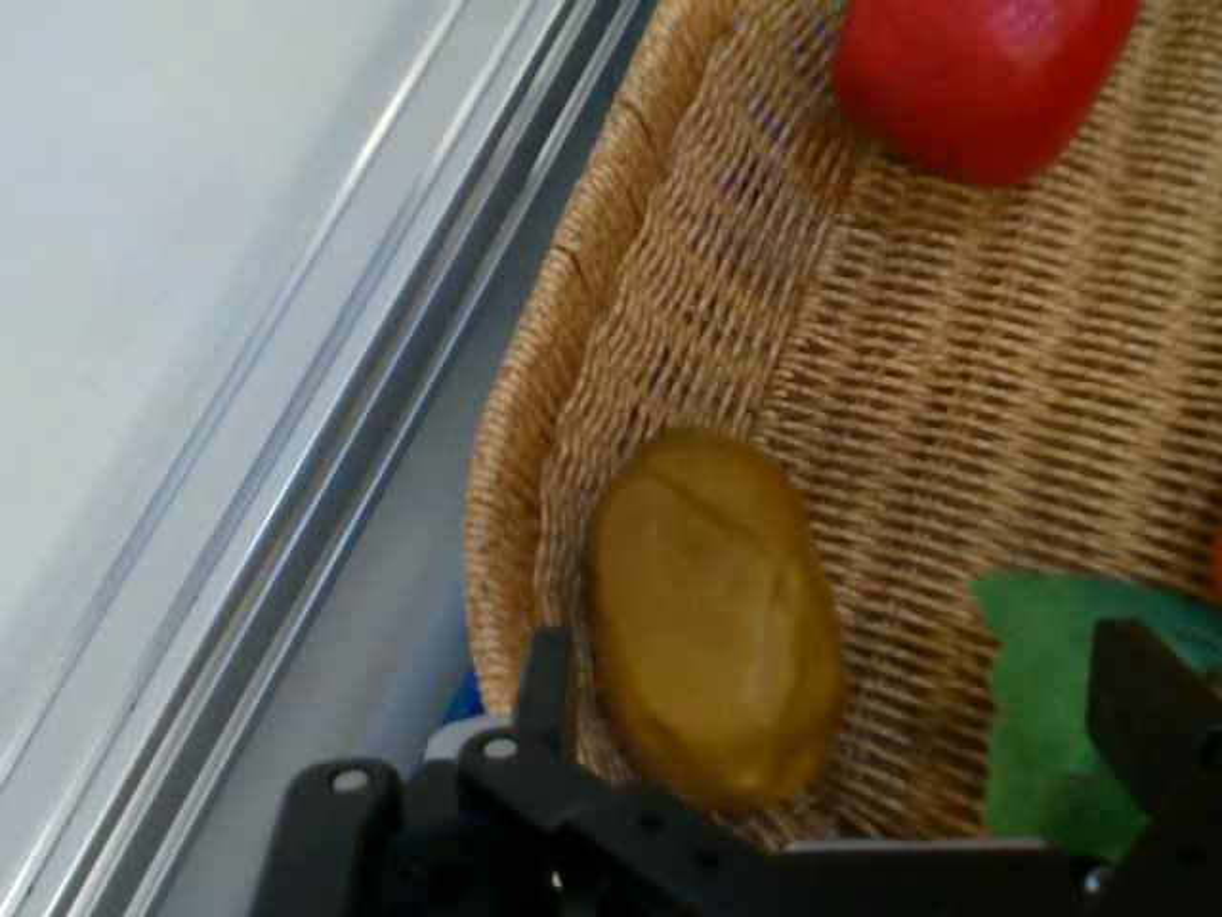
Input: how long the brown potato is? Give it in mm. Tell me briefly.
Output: Approximately 87 millimeters.
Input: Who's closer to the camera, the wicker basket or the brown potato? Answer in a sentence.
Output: That's the brown potato.
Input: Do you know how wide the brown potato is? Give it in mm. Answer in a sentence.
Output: It's about 55 millimeters across.
